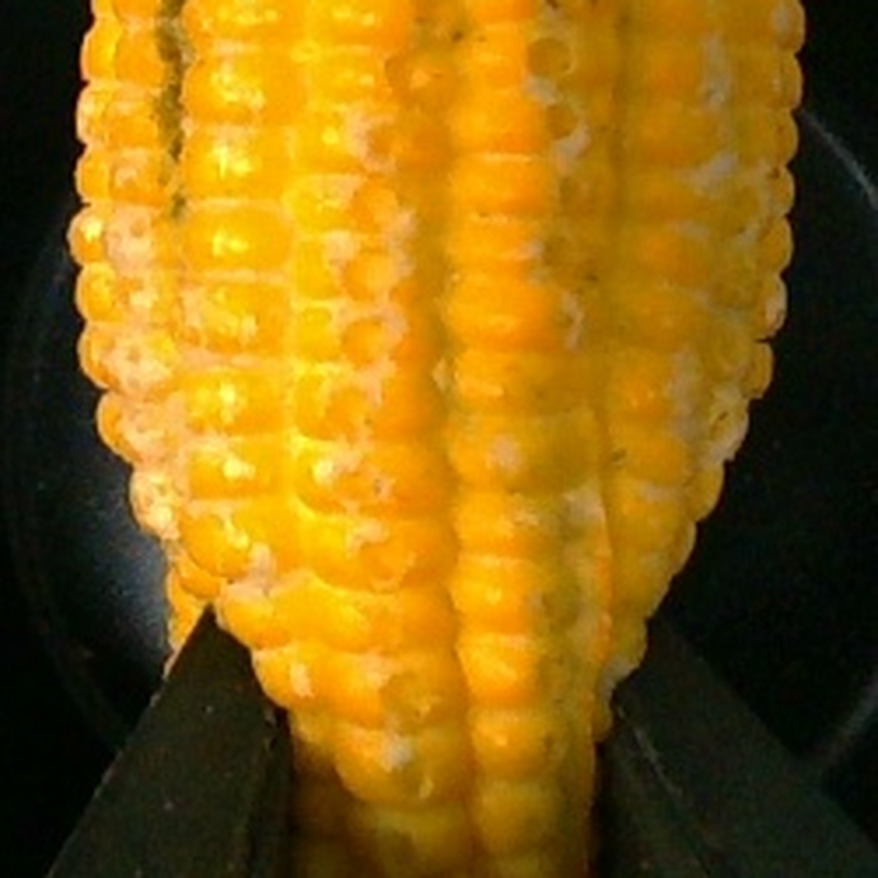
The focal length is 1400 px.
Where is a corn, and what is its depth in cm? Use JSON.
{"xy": [439, 99], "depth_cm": 7.9}
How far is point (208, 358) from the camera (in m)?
0.083
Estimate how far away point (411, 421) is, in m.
0.078
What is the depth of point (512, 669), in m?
0.077
